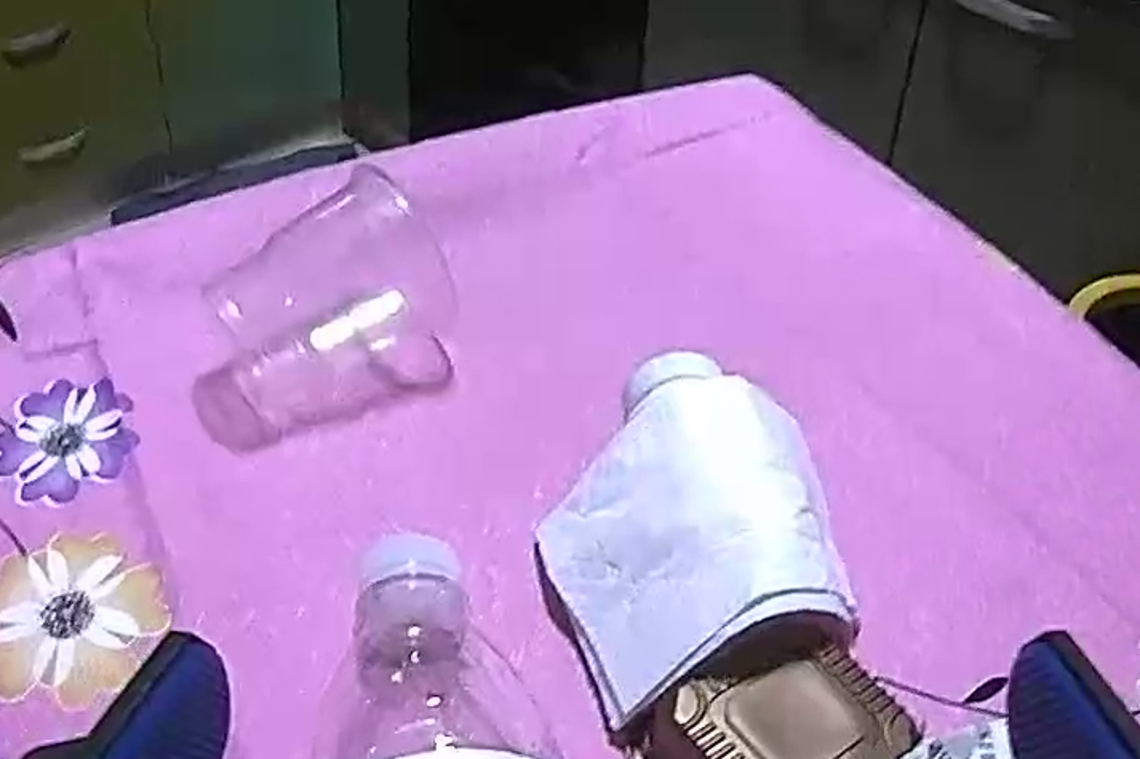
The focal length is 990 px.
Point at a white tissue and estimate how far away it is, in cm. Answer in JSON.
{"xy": [691, 536], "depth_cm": 28.3}
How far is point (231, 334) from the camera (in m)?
0.366
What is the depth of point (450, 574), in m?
0.293
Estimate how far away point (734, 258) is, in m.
0.465
